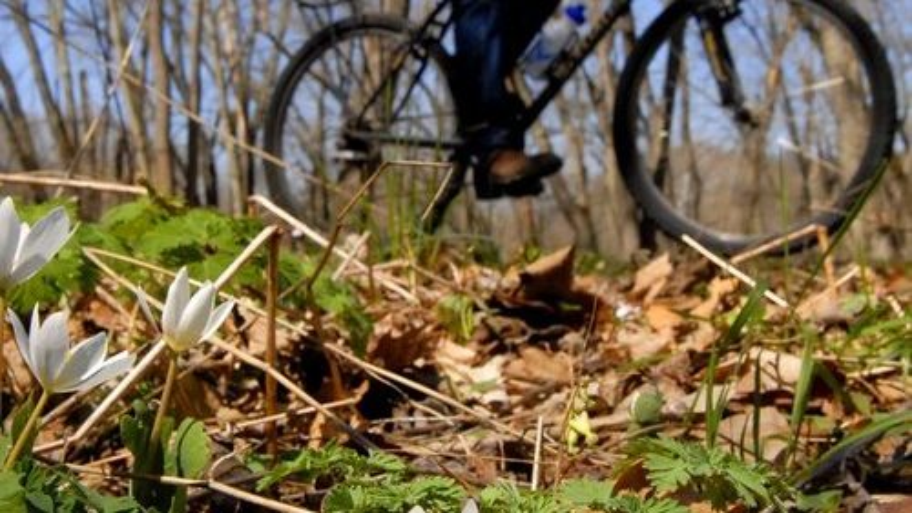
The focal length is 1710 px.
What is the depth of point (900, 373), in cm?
95.6
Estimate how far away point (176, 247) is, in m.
0.872
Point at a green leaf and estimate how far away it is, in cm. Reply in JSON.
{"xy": [192, 448], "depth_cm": 60.8}
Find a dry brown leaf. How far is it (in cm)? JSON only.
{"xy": [766, 431], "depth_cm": 85.7}
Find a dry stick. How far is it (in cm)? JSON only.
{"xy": [332, 349], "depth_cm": 85.1}
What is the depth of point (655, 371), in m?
0.991
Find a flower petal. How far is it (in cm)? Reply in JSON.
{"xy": [103, 373], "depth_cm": 53.9}
